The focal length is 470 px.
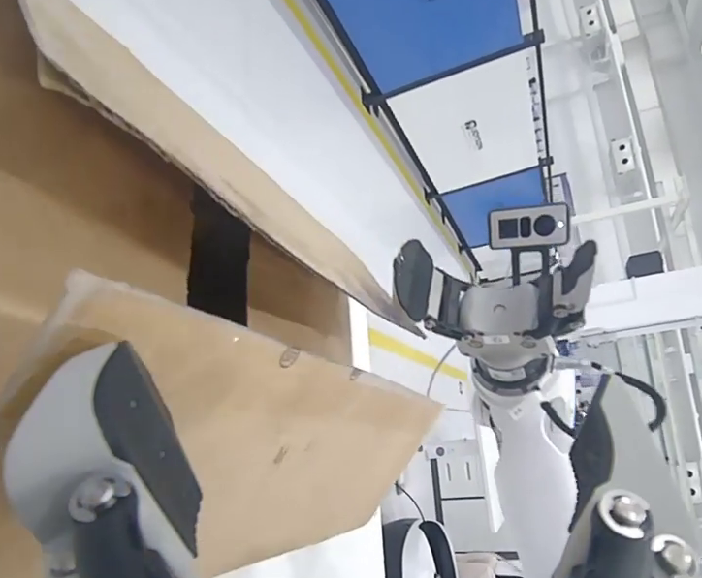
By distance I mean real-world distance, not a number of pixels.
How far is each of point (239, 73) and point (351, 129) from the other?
3.579 feet

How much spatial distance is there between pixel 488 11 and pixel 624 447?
301.9 cm

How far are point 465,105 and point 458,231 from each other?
1754mm

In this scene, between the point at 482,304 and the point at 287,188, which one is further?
the point at 287,188

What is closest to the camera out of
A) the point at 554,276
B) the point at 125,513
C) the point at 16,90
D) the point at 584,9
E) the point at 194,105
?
the point at 125,513

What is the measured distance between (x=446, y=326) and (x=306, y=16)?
2.640m

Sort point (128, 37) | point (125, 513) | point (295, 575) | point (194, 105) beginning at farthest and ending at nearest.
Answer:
point (194, 105)
point (128, 37)
point (295, 575)
point (125, 513)

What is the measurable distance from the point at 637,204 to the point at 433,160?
337.3cm

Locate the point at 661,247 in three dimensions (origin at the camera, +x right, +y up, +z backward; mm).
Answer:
(3998, 550, -5871)

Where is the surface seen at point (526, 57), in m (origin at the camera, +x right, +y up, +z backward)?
(1.040, 1.376, -2.895)

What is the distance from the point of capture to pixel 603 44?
18.381ft

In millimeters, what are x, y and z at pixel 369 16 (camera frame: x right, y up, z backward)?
(100, 1444, -2651)

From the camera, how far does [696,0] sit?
5.436 meters

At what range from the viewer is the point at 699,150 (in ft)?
18.301

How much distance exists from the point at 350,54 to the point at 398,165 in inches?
36.67

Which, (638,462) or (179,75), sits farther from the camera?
(179,75)

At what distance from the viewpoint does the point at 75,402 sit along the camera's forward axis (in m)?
0.085

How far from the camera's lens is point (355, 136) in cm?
291.8

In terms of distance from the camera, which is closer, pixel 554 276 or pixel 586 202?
pixel 554 276

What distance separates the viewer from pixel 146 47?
144.7 centimetres

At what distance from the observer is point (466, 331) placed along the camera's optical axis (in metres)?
0.338

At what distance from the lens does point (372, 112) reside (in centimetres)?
329.0

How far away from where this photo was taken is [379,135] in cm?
334.7
